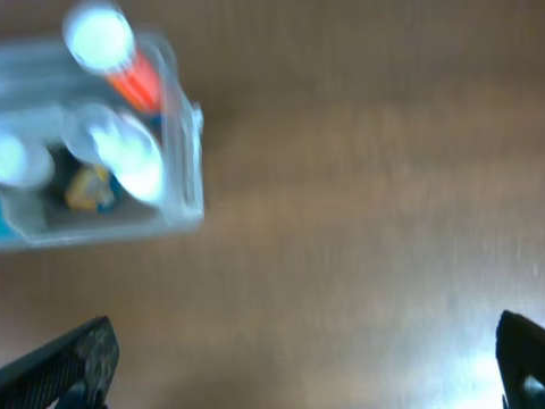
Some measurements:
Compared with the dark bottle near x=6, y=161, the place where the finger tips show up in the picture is lower.
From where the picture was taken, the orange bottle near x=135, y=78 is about 22.2 centimetres away.
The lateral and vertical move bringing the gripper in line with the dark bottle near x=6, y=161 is 17.1 centimetres to the left and 0.3 centimetres up.
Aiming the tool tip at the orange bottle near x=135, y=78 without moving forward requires 9.6 centimetres to the left and 4.7 centimetres up.
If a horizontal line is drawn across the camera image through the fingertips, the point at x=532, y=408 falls below it.
